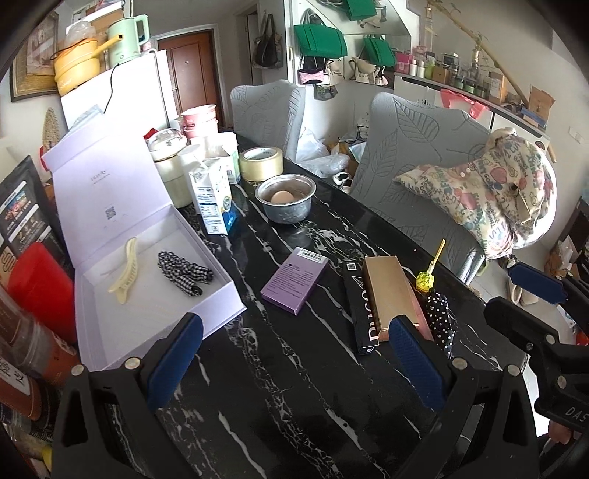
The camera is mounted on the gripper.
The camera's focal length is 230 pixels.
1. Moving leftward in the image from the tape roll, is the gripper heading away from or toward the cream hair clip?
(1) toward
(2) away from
1
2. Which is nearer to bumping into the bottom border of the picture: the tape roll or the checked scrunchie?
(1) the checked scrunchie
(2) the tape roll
1
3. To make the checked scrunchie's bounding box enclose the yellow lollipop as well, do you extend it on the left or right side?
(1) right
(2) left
1
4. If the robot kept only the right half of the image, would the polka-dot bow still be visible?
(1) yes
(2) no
1
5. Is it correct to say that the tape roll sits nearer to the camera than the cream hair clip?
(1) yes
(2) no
2
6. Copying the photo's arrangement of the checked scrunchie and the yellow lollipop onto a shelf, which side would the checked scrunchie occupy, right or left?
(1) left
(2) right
1
